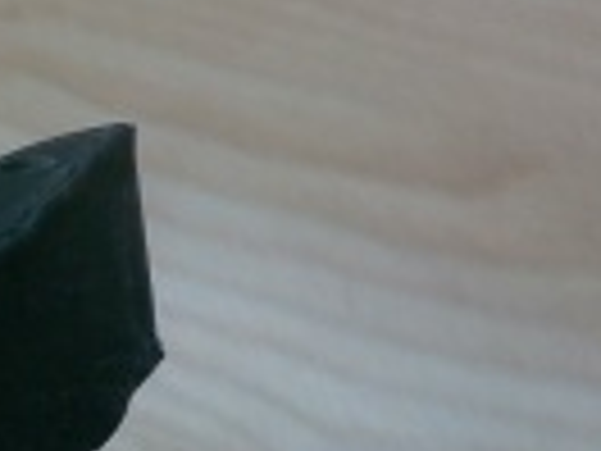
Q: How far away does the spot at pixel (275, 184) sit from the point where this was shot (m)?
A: Roughly 0.210 m.
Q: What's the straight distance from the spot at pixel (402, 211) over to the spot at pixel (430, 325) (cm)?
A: Somewhere around 2.6 cm.
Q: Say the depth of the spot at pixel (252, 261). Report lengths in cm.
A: Roughly 19.9 cm from the viewpoint.
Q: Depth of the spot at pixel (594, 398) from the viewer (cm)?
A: 16.7 cm or so.
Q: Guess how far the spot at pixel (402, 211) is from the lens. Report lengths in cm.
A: I'd say 19.8 cm.
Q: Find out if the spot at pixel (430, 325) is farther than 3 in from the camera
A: yes
